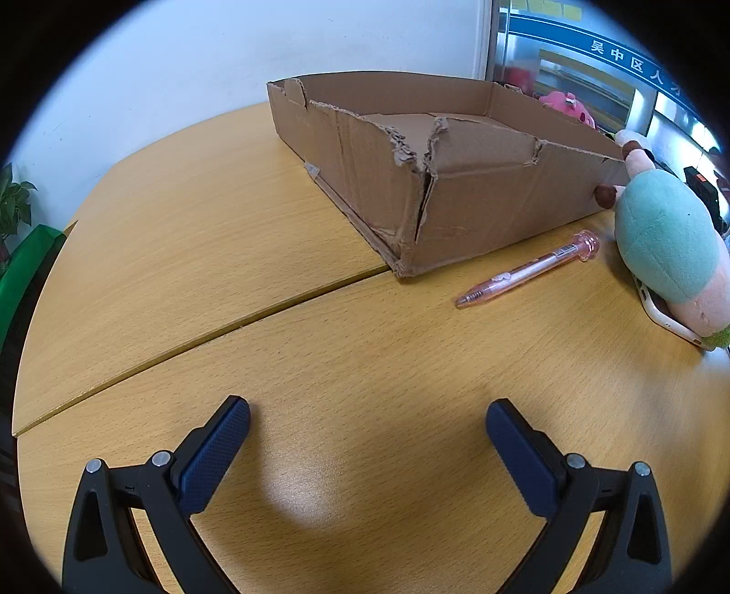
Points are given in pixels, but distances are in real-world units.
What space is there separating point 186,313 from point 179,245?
0.266ft

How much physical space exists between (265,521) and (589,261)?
286mm

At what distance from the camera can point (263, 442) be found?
0.109 meters

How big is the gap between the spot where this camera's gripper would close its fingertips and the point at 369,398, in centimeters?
0.9

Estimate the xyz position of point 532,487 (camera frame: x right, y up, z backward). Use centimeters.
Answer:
(5.0, -5.2, -6.2)

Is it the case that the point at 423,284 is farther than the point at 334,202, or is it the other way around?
the point at 334,202

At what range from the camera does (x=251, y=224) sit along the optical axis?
19.8cm

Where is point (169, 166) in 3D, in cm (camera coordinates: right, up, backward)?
(-31.4, 23.8, -31.8)

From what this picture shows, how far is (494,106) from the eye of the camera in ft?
1.228

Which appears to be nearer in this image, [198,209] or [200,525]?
[200,525]

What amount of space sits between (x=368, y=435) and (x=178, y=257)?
18.7 cm

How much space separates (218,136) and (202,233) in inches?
13.85

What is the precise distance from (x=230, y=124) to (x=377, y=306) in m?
0.565

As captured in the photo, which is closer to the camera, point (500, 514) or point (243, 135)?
point (500, 514)

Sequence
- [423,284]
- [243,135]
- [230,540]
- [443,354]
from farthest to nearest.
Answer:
[243,135] → [423,284] → [443,354] → [230,540]

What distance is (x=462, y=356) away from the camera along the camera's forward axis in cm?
13.4

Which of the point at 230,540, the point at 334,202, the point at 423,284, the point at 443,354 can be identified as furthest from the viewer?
the point at 334,202

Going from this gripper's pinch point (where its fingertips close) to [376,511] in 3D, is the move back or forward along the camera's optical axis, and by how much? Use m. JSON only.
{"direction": "back", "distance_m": 0.038}

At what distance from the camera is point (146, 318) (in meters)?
0.145

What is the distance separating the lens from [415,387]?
0.125 meters

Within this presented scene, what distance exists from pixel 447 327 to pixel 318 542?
0.395 ft

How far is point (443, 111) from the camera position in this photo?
0.393m

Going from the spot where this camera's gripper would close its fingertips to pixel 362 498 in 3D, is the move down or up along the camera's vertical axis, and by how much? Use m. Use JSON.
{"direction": "down", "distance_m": 0.039}

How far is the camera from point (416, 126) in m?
0.332

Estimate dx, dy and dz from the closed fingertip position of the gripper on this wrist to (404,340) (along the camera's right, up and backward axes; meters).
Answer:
(0.020, 0.023, -0.009)

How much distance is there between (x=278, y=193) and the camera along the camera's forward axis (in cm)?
22.4

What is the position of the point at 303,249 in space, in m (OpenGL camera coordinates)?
(-0.041, 0.044, -0.178)
